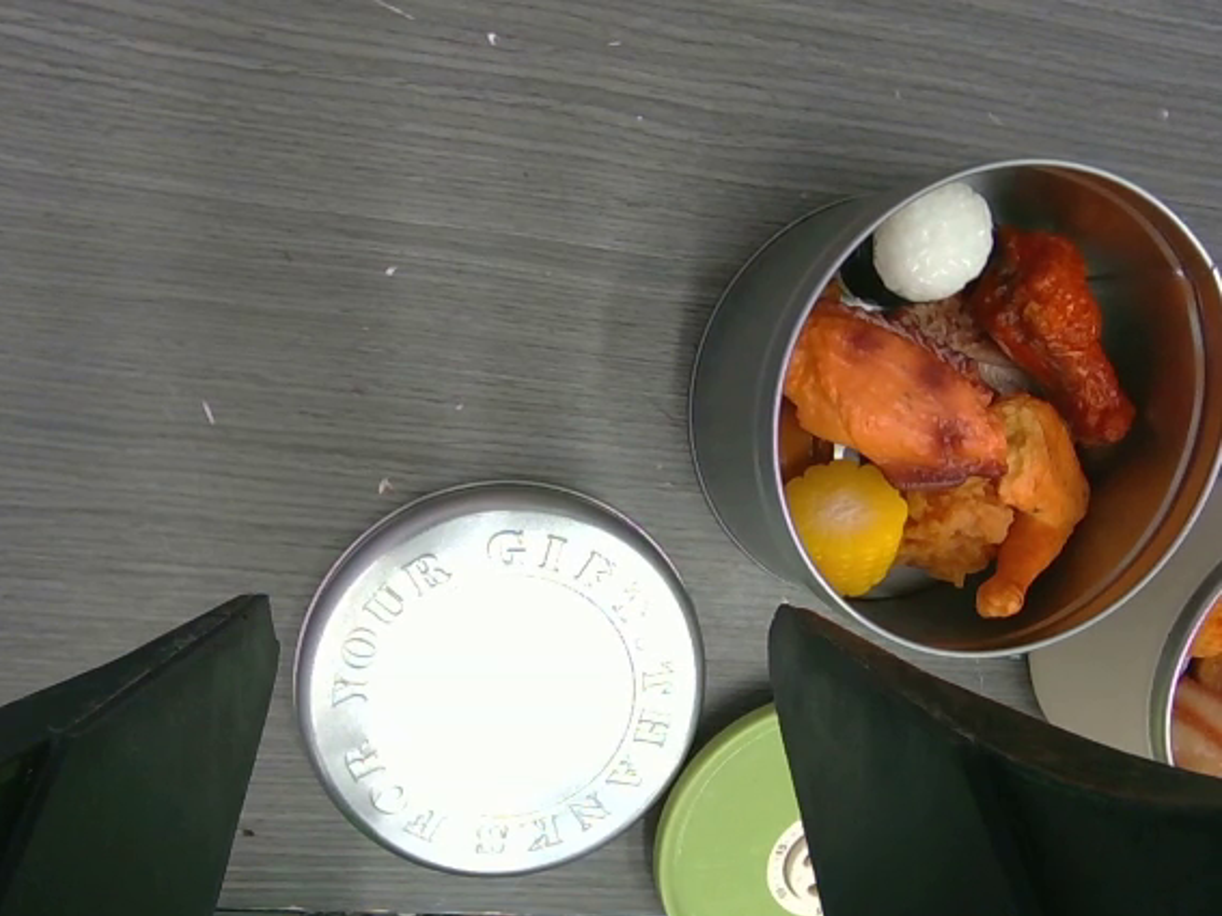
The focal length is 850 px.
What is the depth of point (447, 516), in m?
0.256
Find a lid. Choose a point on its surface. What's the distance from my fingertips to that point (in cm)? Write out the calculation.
Where the fingertips would meet: at (519, 616), depth ≈ 14.9 cm
Lid: at (501, 669), depth ≈ 26.6 cm
Ahead = object depth − fingertip depth = 26.6 − 14.9 = 11.7 cm
Right of the fingertips ≈ -0.8 cm
Down from the fingertips ≈ 3.0 cm
Total distance = √(ahead² + right² + down²) = √(11.7² + (-0.8)² + 3.0²) = 12.1 cm
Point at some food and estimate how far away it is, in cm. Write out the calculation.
Location: (845, 507)
Edges: (819, 466), (884, 575)
Apparent size = √((884 − 819)² + (575 − 466)²) = 127 px
True size ≈ 3.8 cm
Distance from the camera = focal length × true size ÷ apparent size = 850 × 3.8 ÷ 127 = 25.4 cm
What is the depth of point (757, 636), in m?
0.294
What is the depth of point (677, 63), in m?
0.251
